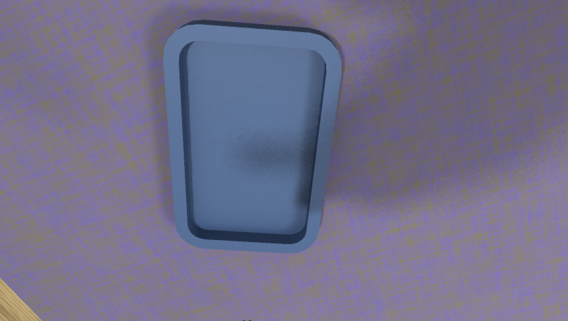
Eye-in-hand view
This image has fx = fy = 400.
Okay, the tray at <250, 132> versus pixel <371, 253>: which one's closer to the camera?
tray at <250, 132>
Okay, pixel <61, 87> versus pixel <425, 287>: which one's closer to the camera?
pixel <61, 87>
Okay, pixel <324, 156> versus pixel <380, 261>: which one's closer to the camera?
pixel <324, 156>
What's the range from the camera to pixel <413, 126> (cm)? Leave out the unit.
18.0
How far away from the viewer does pixel <531, 205> sit (cm)? Leave out the unit.
20.0
Between pixel <531, 205> and the tray at <250, 132>, what's the distance (cm)? Leave out the unit.
14.7
Taking depth into account, what's the distance between pixel <413, 126> and pixel <61, 87> (cm)? Leave out the unit.
15.7
How far off is pixel <380, 261> from pixel <324, 156> (cm)? Leave out the unit.
8.0
